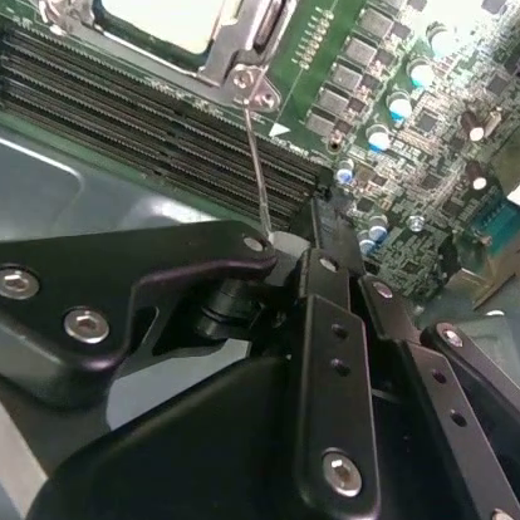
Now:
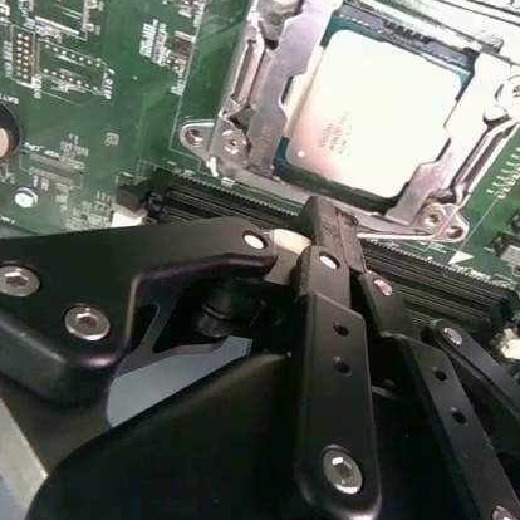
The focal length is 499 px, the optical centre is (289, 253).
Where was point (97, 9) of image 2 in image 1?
out of view
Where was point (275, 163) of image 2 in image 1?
[95, 11]
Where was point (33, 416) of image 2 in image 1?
on the gripper
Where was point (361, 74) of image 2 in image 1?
out of view
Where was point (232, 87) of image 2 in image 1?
out of view
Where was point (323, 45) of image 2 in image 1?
out of view
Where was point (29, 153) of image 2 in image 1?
out of view
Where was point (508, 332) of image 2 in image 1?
hidden
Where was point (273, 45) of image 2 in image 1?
out of view
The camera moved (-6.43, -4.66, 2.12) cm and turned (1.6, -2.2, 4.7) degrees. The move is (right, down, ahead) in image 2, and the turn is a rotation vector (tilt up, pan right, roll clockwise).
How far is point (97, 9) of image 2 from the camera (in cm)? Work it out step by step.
In image 1: out of view, so can't triangulate
Depth by eye ≈ 14.0 cm
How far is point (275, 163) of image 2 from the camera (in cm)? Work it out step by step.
In image 1: (95, 11)
Lens distortion: small
With the camera's turn undone = (95, 11) rotated by (-1.6, 2.2, -4.7) degrees = (101, 47)
Disparity in x = 101 - 275 = -174 px
Pixels from centre = 101 - 289 = -188 px
Depth = (focal length × move right - pixels from centre × move ahead) / disparity = (499 × (-6.43) - (-188) × 2.12) / (-174) = (-3208.57 - (-398.56)) / (-174) = -2810.01 / (-174) = 16.1 cm
